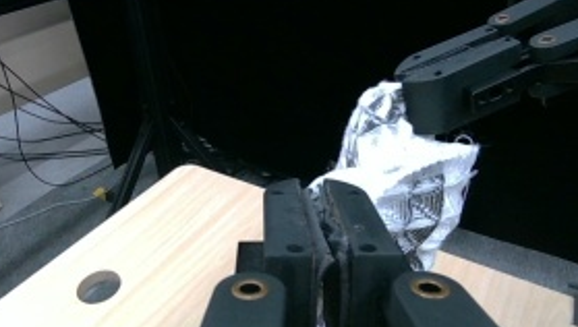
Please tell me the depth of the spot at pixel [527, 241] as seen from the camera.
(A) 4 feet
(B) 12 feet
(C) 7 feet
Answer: (A) 4 feet
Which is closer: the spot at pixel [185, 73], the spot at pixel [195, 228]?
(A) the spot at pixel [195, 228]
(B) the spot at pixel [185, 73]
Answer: (A) the spot at pixel [195, 228]
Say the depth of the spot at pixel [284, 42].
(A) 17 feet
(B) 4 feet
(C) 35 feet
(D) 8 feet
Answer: (B) 4 feet
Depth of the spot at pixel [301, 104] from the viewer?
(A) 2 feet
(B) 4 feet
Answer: (B) 4 feet
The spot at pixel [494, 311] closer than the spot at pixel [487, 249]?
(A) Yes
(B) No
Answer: (A) Yes
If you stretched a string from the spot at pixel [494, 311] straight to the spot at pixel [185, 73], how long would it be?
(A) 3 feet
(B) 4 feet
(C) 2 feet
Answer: (B) 4 feet
